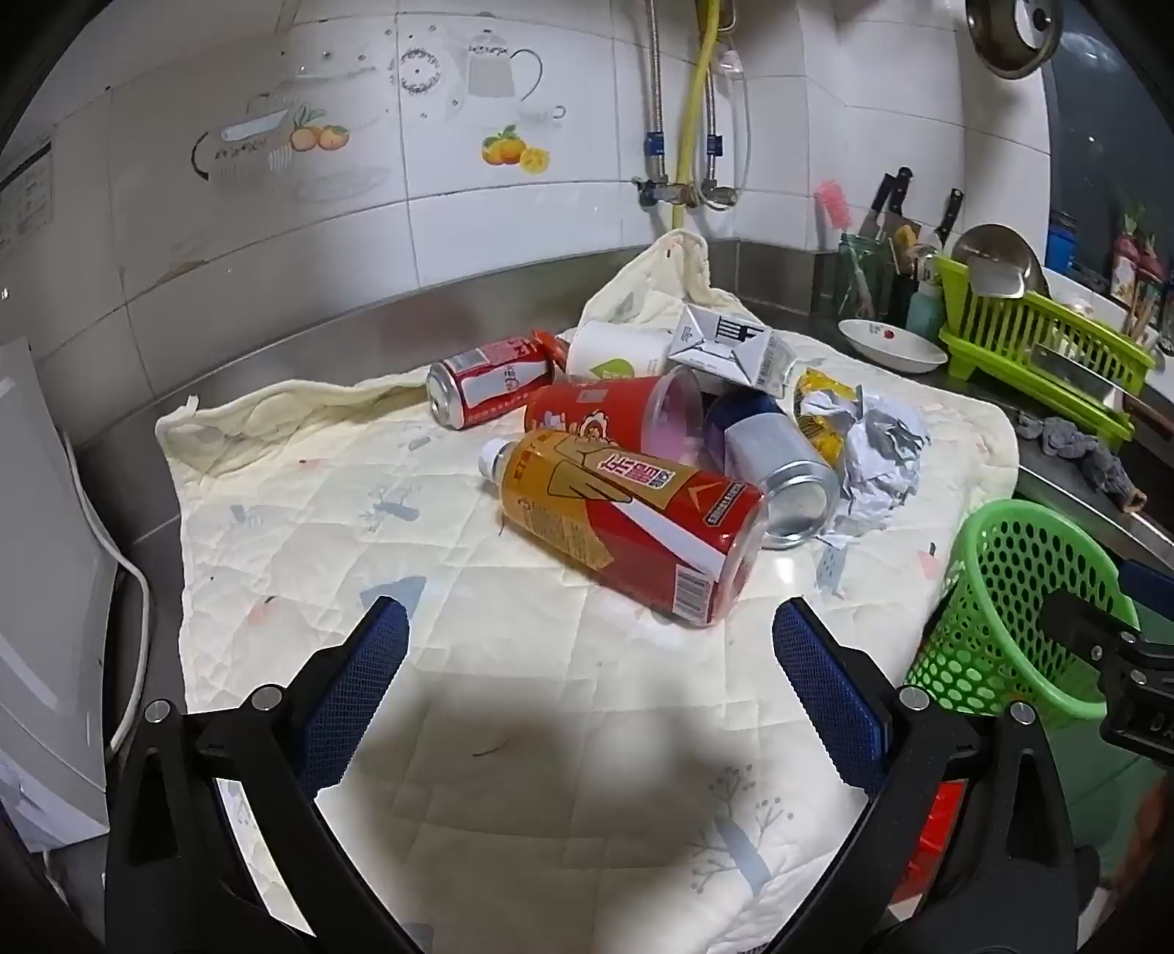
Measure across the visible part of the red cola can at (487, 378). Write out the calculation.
Physical span ≈ 6.6 cm
Endpoints: (478, 348), (500, 415)
Span in the image = √((500 − 478)² + (415 − 348)²) = 71 px
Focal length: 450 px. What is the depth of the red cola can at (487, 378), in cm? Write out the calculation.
Depth = focal length × physical span ÷ span in the image = 450 × 6.6 ÷ 71 = 41.8 cm
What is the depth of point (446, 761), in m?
0.165
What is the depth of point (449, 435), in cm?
40.0
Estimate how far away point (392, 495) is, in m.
0.328
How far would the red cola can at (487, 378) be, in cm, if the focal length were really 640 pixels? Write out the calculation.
Depth = focal length × physical span ÷ span in the image = 640 × 6.6 ÷ 71 = 59.5 cm
